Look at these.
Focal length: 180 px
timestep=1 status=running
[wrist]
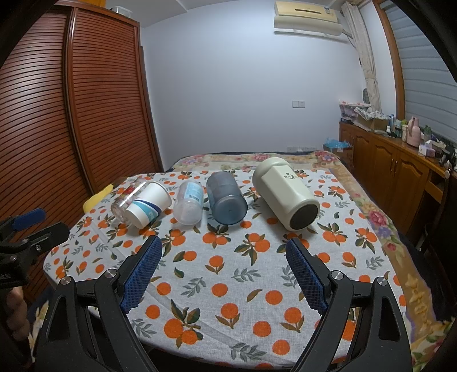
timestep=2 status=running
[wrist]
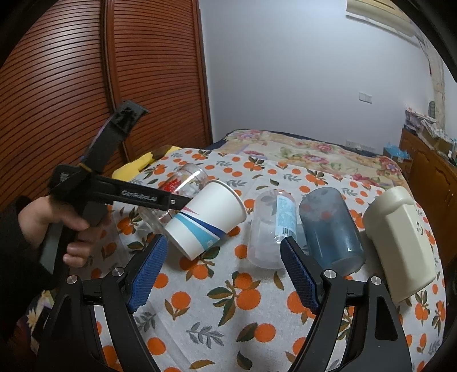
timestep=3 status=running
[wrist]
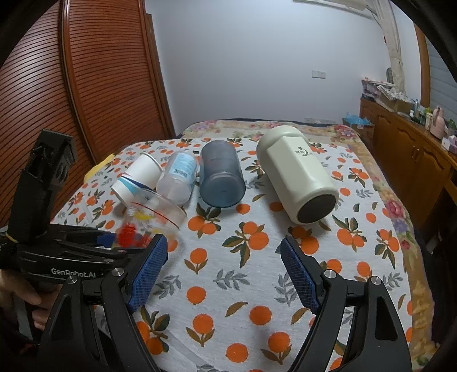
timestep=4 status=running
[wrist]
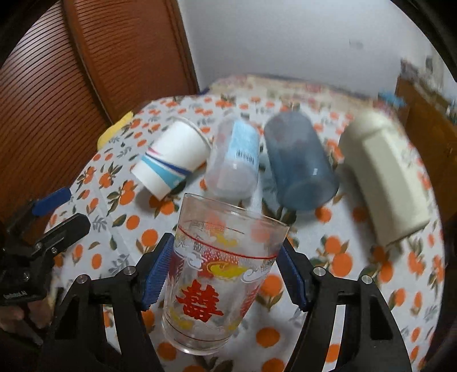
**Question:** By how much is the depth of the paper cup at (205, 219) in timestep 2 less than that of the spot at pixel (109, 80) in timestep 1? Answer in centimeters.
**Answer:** 61.4

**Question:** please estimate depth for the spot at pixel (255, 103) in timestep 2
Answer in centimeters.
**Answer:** 199.3

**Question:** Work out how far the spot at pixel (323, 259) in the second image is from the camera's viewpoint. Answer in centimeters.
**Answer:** 14.2

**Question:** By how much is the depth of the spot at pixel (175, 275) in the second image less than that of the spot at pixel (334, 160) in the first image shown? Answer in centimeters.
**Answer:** 96.2

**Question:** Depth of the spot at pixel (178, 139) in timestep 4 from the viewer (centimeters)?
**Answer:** 18.8

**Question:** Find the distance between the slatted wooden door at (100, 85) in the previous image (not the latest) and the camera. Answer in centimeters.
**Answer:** 67.2

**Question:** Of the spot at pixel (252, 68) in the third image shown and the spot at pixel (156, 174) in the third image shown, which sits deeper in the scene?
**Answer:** spot at pixel (252, 68) in the third image shown

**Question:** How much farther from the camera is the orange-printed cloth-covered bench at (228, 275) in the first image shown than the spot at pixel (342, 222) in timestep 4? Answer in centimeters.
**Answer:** 6.4

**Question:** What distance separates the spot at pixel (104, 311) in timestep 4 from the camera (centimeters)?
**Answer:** 13.0

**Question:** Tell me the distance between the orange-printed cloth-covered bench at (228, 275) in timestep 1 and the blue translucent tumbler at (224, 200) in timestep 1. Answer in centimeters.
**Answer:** 12.1

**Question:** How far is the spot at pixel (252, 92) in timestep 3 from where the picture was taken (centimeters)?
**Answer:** 191.0

